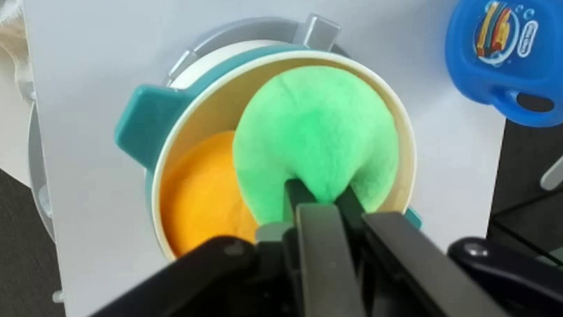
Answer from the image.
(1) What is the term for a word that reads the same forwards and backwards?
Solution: A palindrome
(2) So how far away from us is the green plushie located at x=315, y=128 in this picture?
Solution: 0.16 metres
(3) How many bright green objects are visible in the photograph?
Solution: One
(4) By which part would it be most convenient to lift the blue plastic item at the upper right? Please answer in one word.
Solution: Handle
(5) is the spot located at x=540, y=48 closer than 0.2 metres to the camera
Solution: No
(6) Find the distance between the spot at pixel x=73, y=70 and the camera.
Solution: 0.26 metres
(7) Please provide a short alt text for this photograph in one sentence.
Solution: A black gripper holds a soft green object over a round container that also has an orange object in it.
